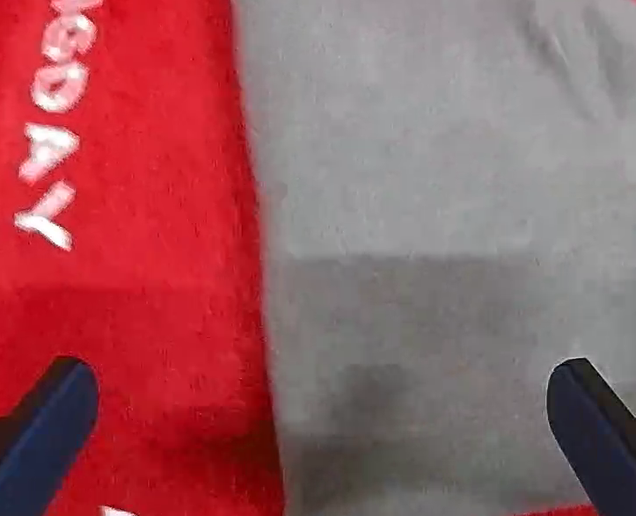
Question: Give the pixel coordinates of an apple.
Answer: I can't find the apple in this picture.

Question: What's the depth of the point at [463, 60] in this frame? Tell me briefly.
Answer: 21 centimetres from the camera.

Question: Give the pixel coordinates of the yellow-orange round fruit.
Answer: I can't see the yellow-orange round fruit here.

